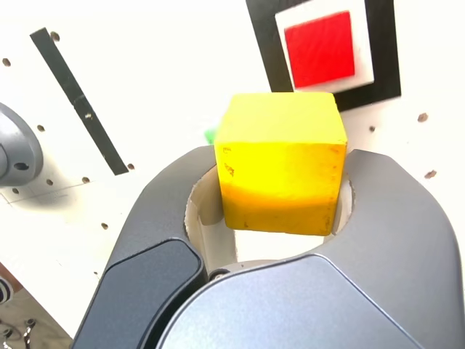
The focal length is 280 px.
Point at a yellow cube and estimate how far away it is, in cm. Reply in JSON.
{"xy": [281, 142], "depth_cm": 8.5}
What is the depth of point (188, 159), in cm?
10.7
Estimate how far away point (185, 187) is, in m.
0.092
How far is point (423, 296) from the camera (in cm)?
5.4
